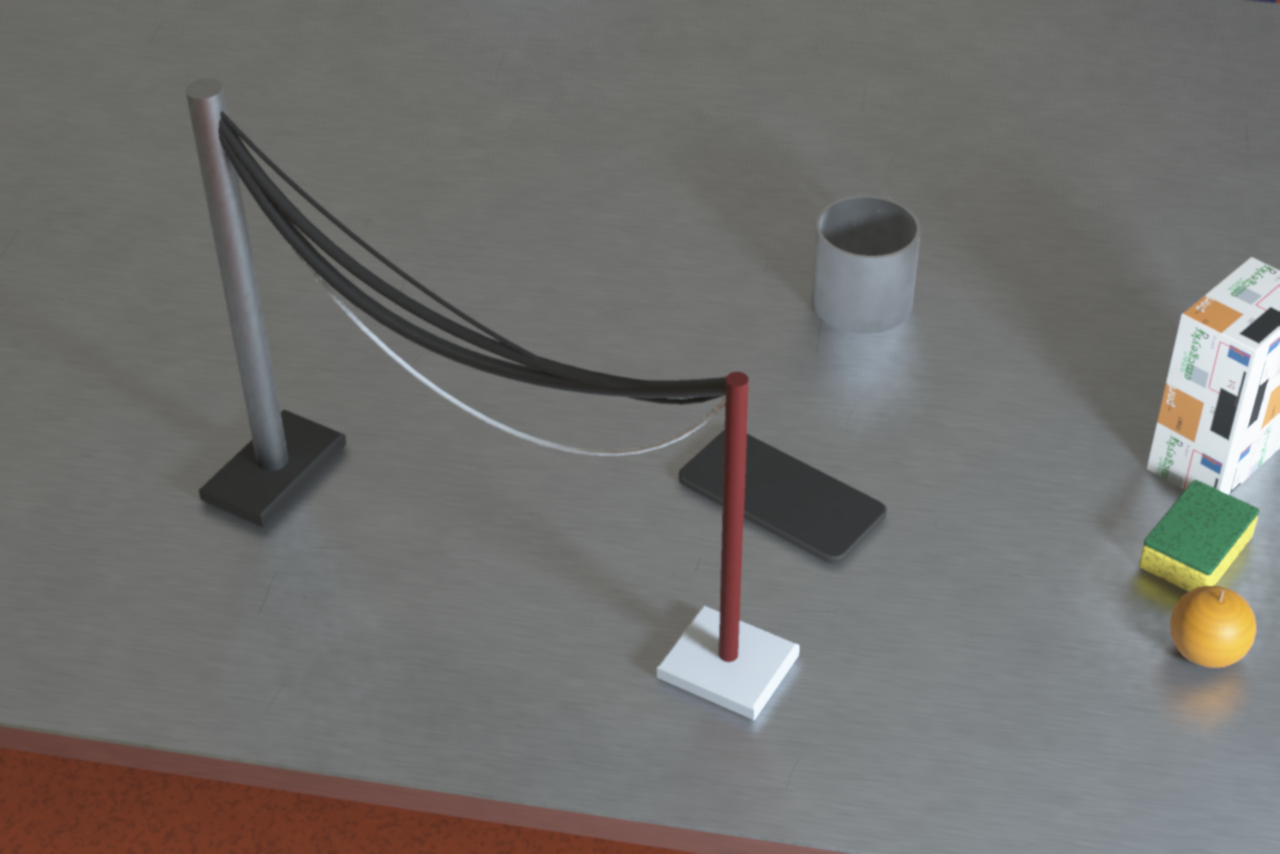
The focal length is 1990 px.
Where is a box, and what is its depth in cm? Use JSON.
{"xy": [1223, 384], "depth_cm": 152.4}
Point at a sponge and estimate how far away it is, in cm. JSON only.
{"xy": [1198, 537], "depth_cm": 152.9}
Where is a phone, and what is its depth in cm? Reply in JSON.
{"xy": [790, 498], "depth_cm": 159.7}
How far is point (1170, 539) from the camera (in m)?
1.528
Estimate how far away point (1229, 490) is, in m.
1.601
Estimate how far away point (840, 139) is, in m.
1.984
